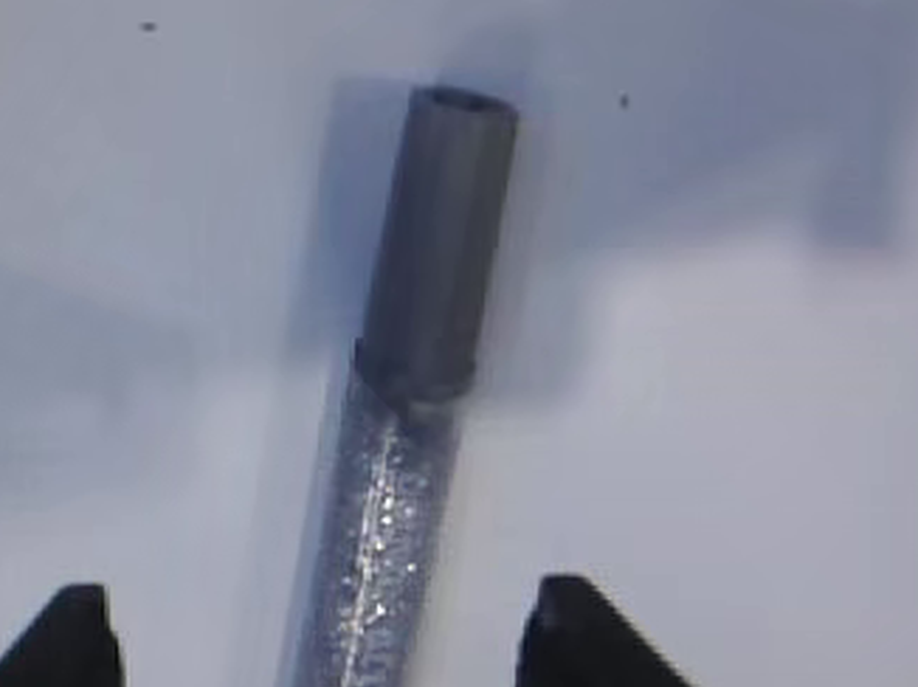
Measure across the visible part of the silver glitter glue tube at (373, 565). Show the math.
Actual span ≈ 1.4 cm
Opposite edges: (313, 552), (429, 577)
Span in the image = √((429 - 313)² + (577 - 552)²) = 119 px
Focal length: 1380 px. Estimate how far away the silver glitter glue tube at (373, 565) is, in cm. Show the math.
Depth = focal length · actual span / span in the image = 1380 · 1.4 / 119 = 16.2 cm
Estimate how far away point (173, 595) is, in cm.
17.8
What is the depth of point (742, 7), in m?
0.147
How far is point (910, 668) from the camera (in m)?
0.171
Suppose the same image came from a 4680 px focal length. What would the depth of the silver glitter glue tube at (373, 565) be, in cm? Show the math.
Depth = focal length · actual span / span in the image = 4680 · 1.4 / 119 = 55.1 cm
